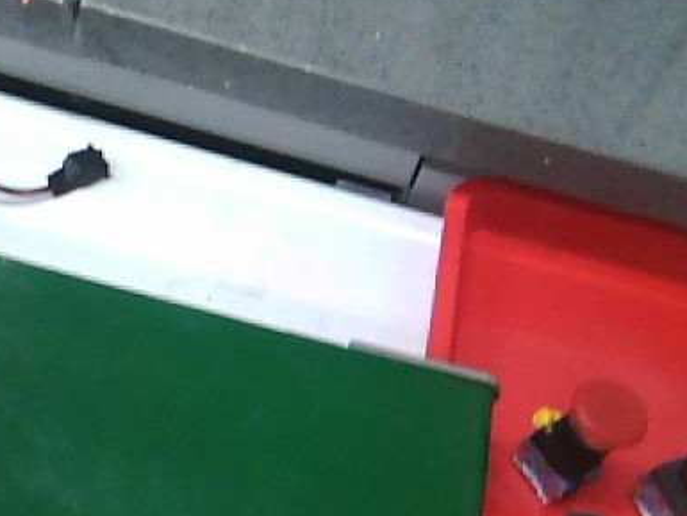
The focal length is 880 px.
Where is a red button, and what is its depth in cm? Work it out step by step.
Position in the image: (609, 418)
Edges: (572, 421), (643, 405)
Apparent span = √((643 - 572)² + (421 - 405)²) = 73 px
Physical span ≈ 3.8 cm
Depth = focal length × physical span / apparent span = 880 × 3.8 / 73 = 45.8 cm
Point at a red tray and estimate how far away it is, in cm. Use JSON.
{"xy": [562, 293], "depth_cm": 56.9}
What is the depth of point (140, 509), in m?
0.377
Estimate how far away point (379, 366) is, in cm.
43.4
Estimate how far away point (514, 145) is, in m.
0.515
